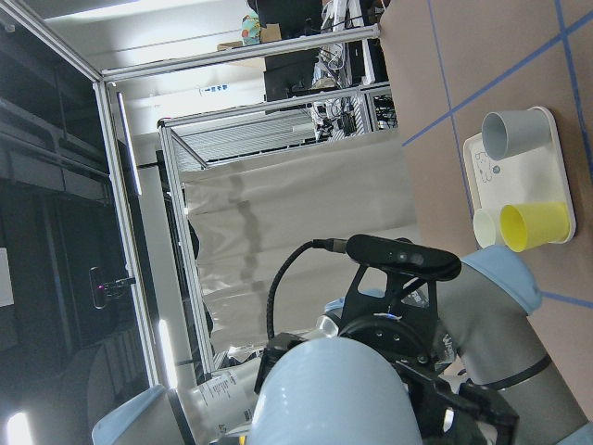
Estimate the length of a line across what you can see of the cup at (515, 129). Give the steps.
Physical span: about 6.7 cm
Opposite edges: (513, 110), (518, 154)
Span in pixels = sqrt((518 - 513)^2 + (154 - 110)^2) = 44 px
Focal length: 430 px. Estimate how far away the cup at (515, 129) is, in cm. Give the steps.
Depth = focal length * physical span / span in pixels = 430 * 6.7 / 44 = 65.5 cm
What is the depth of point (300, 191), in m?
1.952
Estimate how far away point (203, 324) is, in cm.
193.0
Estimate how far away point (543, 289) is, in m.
0.767
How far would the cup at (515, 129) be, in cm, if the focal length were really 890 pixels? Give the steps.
Depth = focal length * physical span / span in pixels = 890 * 6.7 / 44 = 135.5 cm
